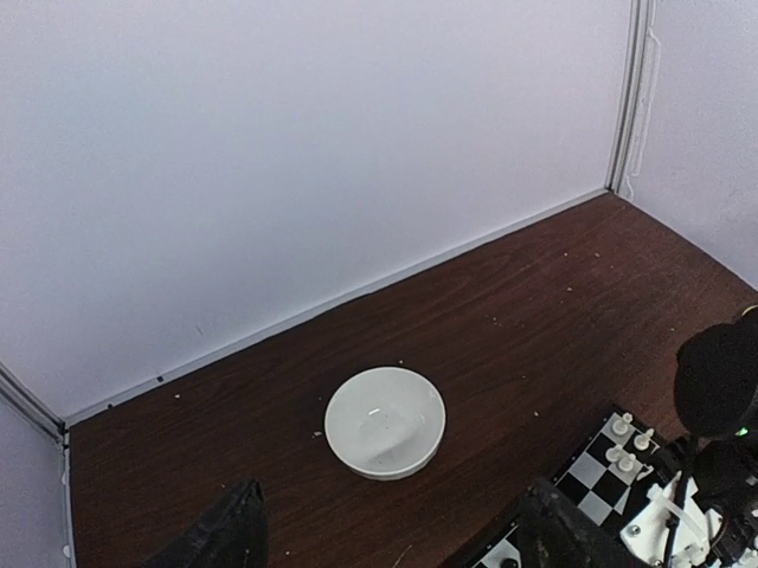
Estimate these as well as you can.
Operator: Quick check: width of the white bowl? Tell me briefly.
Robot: Approximately 4.6 inches.
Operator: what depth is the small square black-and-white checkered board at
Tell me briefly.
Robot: It's about 13.4 inches away.
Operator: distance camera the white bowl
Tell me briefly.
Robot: Roughly 16.5 inches.
